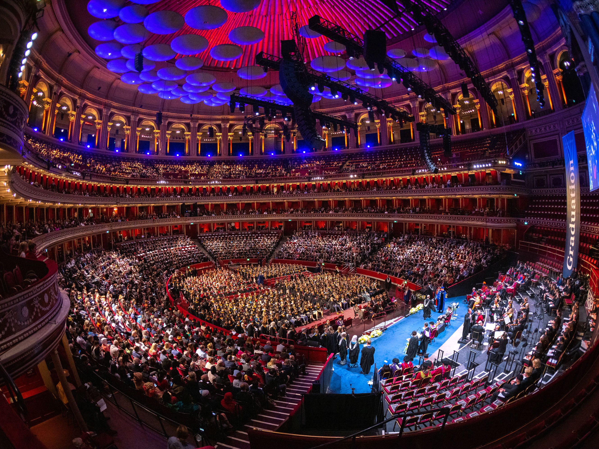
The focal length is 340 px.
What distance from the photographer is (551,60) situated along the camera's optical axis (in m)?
25.1

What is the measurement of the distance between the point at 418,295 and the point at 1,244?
17.8 meters

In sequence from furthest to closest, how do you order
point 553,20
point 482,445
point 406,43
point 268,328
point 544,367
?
point 406,43, point 553,20, point 268,328, point 544,367, point 482,445

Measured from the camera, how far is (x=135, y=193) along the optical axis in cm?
3696

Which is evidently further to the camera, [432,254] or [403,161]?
[403,161]

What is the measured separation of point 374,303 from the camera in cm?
1769

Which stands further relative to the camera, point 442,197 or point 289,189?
point 289,189

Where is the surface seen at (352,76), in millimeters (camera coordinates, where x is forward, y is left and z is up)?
(29838, -4665, 13124)

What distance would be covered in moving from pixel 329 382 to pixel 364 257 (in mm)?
18330

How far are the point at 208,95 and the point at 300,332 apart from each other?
2412cm

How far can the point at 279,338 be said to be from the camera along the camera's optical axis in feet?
43.4

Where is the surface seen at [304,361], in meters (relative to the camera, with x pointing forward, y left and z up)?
(11.71, -0.16, -4.77)

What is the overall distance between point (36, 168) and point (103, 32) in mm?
8779

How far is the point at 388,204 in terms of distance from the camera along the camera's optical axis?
121 ft

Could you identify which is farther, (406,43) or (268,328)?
(406,43)

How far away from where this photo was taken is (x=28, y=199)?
16.3 m

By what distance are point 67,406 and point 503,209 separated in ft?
96.4

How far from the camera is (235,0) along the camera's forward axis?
624 inches

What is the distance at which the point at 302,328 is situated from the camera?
15.4 m

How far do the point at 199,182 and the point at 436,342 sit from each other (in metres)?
32.9

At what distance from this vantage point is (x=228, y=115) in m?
42.0

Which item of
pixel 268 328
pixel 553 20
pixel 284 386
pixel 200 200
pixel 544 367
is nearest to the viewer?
pixel 544 367

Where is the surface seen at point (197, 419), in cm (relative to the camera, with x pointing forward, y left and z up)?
(662, 203, -388)
